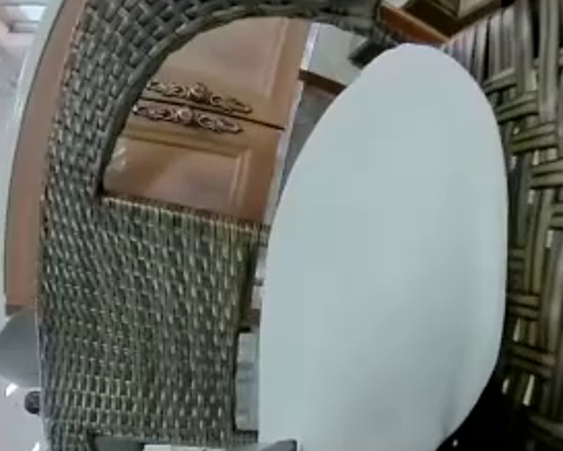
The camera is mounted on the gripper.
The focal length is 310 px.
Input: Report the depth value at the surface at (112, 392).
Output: 12.7in
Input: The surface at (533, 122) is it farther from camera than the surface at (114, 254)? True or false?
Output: False
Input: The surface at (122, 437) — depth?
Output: 12.0in
